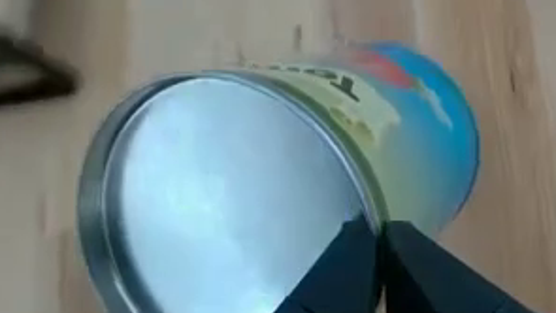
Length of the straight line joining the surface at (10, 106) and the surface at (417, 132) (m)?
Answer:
roughly 0.23 m
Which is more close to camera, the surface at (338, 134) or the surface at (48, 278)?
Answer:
The surface at (338, 134) is closest.
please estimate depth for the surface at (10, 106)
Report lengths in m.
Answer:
Approximately 0.30 m.
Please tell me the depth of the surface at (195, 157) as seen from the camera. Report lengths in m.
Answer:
Depth: 0.13 m.
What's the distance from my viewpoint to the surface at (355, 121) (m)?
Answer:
0.12 m, roughly.
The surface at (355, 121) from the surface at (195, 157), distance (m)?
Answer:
About 0.04 m apart.
